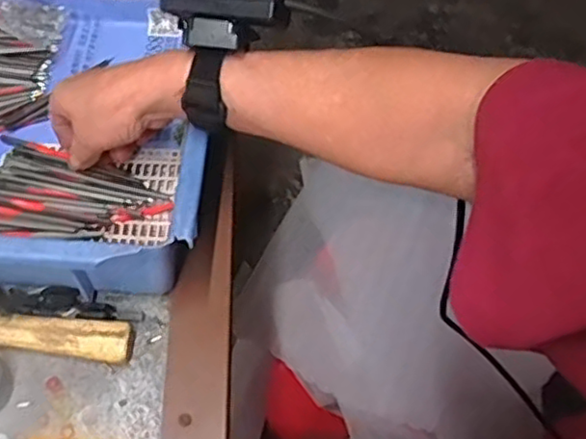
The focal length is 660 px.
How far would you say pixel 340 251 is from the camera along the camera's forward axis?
0.941m

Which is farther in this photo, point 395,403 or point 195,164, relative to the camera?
point 395,403

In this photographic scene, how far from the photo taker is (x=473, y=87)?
321 millimetres

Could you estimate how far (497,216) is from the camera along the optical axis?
0.291 meters

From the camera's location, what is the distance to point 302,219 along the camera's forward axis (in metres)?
0.955

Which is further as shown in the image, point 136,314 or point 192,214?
point 136,314

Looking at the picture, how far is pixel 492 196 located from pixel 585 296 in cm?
6.4

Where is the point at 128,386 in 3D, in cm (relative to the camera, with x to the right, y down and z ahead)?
(-10.2, 10.3, 40.7)

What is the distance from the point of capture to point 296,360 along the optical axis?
2.798 feet

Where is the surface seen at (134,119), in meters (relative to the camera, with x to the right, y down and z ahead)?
(-0.097, -0.061, 0.397)

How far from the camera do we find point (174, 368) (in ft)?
1.363

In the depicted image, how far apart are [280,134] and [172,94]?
68mm

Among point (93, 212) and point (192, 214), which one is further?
point (93, 212)

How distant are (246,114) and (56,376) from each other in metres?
0.202

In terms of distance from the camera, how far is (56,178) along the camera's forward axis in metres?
0.462

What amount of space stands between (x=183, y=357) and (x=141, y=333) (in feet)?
0.106

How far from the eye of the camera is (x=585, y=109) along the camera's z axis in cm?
27.2

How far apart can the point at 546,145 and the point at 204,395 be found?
9.85 inches

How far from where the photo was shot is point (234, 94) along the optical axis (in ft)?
1.222

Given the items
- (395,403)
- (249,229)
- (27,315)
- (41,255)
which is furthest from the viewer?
(249,229)

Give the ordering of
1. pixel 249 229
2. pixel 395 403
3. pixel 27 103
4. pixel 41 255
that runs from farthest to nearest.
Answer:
pixel 249 229 → pixel 395 403 → pixel 27 103 → pixel 41 255

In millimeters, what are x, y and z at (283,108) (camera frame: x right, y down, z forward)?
(-5, -62, 363)

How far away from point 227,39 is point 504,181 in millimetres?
168
